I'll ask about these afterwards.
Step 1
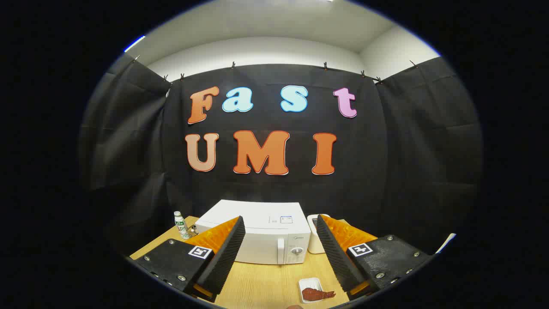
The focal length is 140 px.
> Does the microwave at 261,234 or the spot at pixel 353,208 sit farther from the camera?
The spot at pixel 353,208.
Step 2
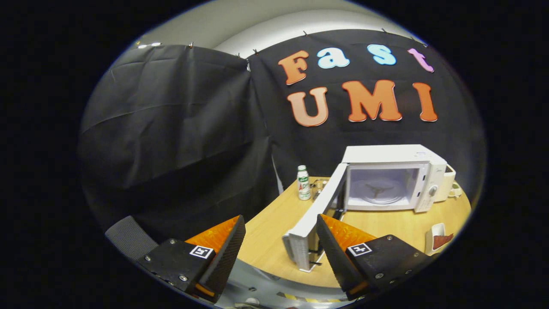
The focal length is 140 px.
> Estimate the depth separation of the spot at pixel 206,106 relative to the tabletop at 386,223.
37.8 centimeters.
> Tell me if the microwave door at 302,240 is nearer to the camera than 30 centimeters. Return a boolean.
True
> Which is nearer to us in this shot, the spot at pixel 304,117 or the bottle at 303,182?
The bottle at 303,182.
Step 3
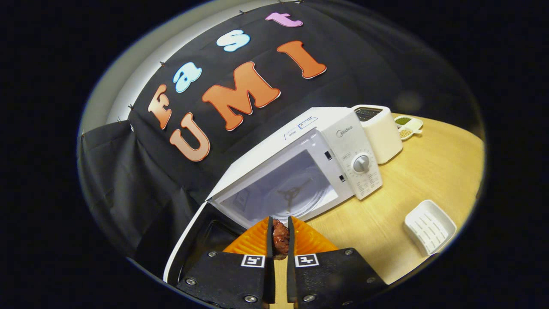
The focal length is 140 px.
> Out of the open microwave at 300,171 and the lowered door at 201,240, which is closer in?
The lowered door.
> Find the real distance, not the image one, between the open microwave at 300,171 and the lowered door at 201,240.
42.4 centimeters.
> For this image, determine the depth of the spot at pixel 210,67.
53.9 centimeters.
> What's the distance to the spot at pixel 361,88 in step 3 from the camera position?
58.4 centimeters.
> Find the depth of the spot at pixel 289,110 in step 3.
65.6 centimeters.
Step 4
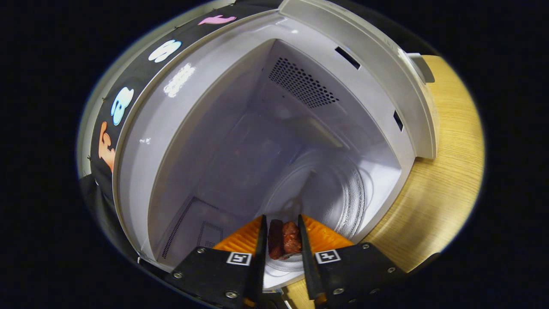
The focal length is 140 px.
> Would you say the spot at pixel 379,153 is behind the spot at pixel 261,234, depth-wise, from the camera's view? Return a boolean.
True
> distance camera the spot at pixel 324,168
21.9 centimeters.
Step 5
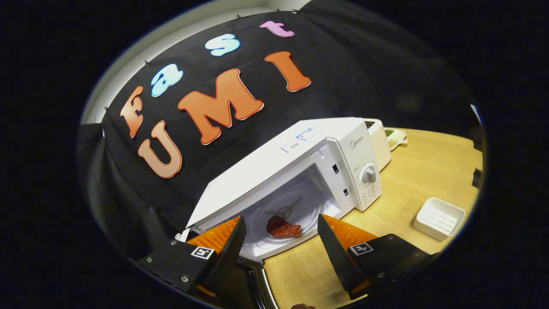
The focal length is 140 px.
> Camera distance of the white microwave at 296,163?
21.1 centimeters.
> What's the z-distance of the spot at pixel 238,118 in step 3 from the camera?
67.4 centimeters.
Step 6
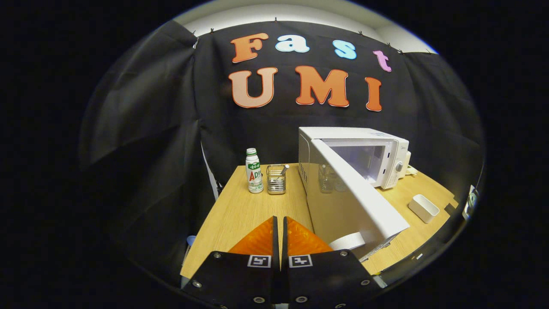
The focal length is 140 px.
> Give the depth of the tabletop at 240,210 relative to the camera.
43.2 centimeters.
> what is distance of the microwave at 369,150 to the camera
50.6 centimeters.
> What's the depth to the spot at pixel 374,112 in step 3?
31.5 centimeters.
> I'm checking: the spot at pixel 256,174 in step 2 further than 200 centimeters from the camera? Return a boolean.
False
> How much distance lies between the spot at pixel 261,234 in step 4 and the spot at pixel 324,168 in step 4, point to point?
15.9 centimeters.
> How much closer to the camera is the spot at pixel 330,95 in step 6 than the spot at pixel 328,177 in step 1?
11.8 centimeters.
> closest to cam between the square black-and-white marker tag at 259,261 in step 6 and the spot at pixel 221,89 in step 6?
The square black-and-white marker tag at 259,261 in step 6.
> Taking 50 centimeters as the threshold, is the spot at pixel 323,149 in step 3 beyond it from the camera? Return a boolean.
False
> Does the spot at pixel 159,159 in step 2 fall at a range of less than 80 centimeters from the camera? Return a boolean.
True
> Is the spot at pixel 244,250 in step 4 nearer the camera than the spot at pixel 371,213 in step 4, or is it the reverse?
The spot at pixel 244,250 in step 4.
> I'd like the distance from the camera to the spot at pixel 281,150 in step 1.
84.2 centimeters.
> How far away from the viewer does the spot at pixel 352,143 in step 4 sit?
14.5 centimeters.
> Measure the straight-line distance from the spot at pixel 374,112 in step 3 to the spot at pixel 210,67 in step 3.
81.1 centimeters.
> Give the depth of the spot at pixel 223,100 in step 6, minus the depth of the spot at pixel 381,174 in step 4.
64.3 centimeters.
